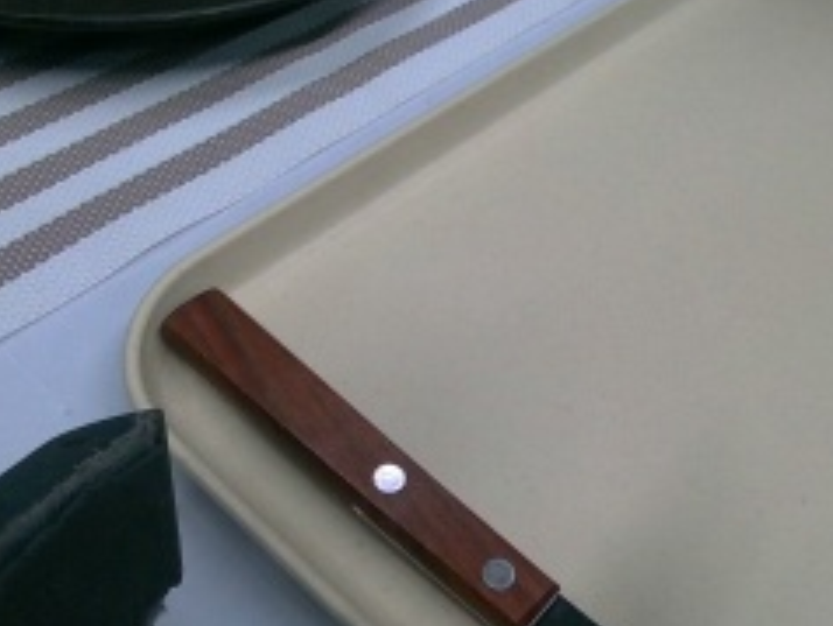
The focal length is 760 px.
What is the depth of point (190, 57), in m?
0.235
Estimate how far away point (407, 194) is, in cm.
20.5
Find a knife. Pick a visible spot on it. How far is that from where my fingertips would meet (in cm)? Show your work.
Where the fingertips would meet: pixel (544, 439), depth ≈ 11.4 cm
Knife: pixel (439, 529), depth ≈ 14.2 cm
Ahead = object depth - fingertip depth = 14.2 - 11.4 = 2.8 cm
Right of the fingertips ≈ -1.7 cm
Down from the fingertips ≈ 1.9 cm
Straight-line distance = √(ahead² + right² + down²) = √(2.8² + (-1.7)² + 1.9²) = 3.8 cm
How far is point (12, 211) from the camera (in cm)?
19.1
